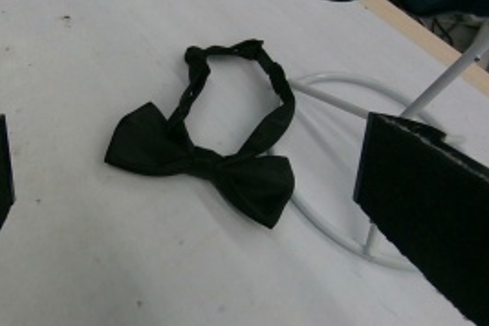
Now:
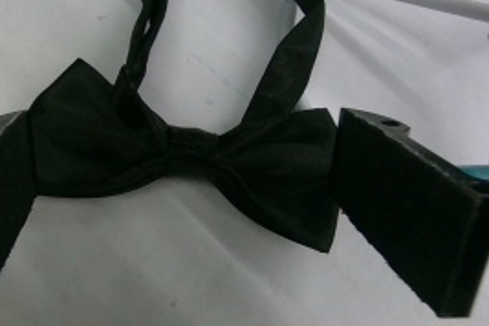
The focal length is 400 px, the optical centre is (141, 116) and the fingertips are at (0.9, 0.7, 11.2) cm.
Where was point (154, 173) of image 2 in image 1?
[184, 168]
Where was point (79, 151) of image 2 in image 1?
[143, 148]
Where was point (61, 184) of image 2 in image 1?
[131, 163]
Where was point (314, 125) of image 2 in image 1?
[278, 163]
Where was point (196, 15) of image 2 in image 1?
[220, 95]
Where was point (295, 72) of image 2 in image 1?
[272, 133]
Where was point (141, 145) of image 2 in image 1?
[179, 151]
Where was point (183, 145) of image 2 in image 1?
[203, 156]
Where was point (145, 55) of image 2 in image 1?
[189, 106]
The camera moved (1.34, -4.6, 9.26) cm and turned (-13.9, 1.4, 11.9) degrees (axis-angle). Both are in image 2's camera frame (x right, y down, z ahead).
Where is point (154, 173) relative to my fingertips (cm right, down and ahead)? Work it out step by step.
In image 1: (184, 168)
Lens distortion: small
Corrected for the turn = (184, 168) rotated by (13.9, -1.4, -11.9) degrees = (174, 62)
Disparity in y = 62 - 173 = -111 px
Pixels from centre = 62 - 116 = -54 px
Depth = (focal length * move down - pixels from centre * move ahead) / disparity = (400 * (-4.6) - (-54) * 9.26) / (-111) = (-1840 - (-500.04)) / (-111) = -1339.96 / (-111) = 12.1 cm
Right of the camera = (x - centre x) * depth / focal length = (154 - 141) * 12.1 / 400 = 0.4 cm
Down from the camera = (y - centre y) * depth / focal length = (173 - 116) * 12.1 / 400 = 1.7 cm
Offset = (right, down, depth) - fingertips = (0.4, 1.7, 12.1) - (0.9, 0.7, 11.2) = (-0.5, 1.0, 0.9) cm
If I closed now, would that point be between the fingertips? maybe
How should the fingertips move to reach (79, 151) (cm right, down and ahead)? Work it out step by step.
In image 1: (143, 148)
Lens distortion: small
Corrected for the turn = (143, 148) rotated by (13.9, -1.4, -11.9) degrees = (130, 51)
Disparity in y = 51 - 151 = -100 px
Pixels from centre = 51 - 116 = -65 px
Depth = (focal length * move down - pixels from centre * move ahead) / disparity = (400 * (-4.6) - (-65) * 9.26) / (-100) = (-1840 - (-601.9)) / (-100) = -1238.1 / (-100) = 12.4 cm
Right of the camera = (x - centre x) * depth / focal length = (79 - 141) * 12.4 / 400 = -1.9 cm
Down from the camera = (y - centre y) * depth / focal length = (151 - 116) * 12.4 / 400 = 1.1 cm
Offset = (right, down, depth) - fingertips = (-1.9, 1.1, 12.4) - (0.9, 0.7, 11.2) = (-2.8, 0.4, 1.2) cm
If I closed now, would that point be between the fingertips? maybe
